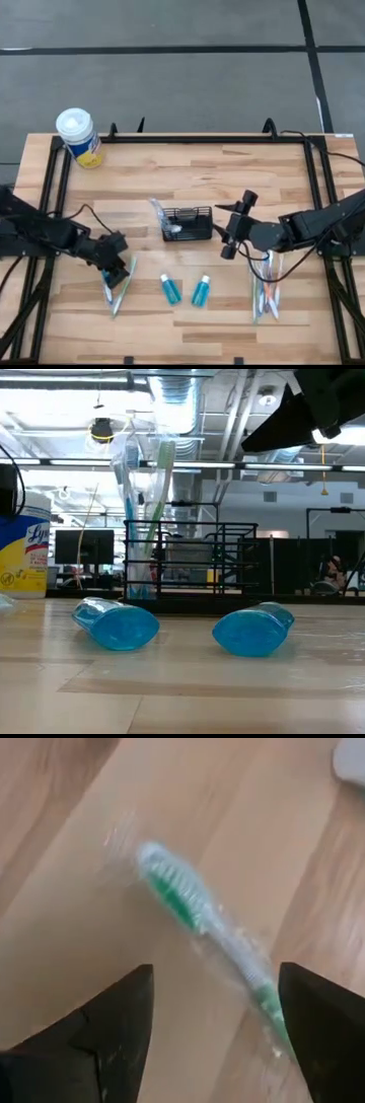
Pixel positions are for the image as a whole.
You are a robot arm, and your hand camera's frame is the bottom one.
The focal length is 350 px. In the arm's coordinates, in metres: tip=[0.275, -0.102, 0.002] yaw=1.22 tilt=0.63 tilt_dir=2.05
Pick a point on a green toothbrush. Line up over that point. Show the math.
Green toothbrush: pixel (235, 954)
Going straight down, the gripper lands at: (199, 970)
Gap right in the image ~ 0.015 m
Gap up in the image ~ 0.005 m
Image right, in the arm's axes = (cos(yaw), sin(yaw)) = (cos(1.22), sin(1.22)) = (0.344, 0.939)
Image up, in the arm's axes = (-sin(yaw), cos(yaw)) = (-0.939, 0.344)
Move = gap right * image right + gap up * image up = 0.015 * (0.344, 0.939) + 0.005 * (-0.939, 0.344) = (0.000, 0.016) m
New position = tip + move = (0.275, -0.102) + (0.000, 0.016) = (0.275, -0.086) m
Length of the move = sqrt(0.000**2 + 0.016**2) = 0.016 m
Lined up already (within 0.02 m)? 0.016 < 0.02, so yes
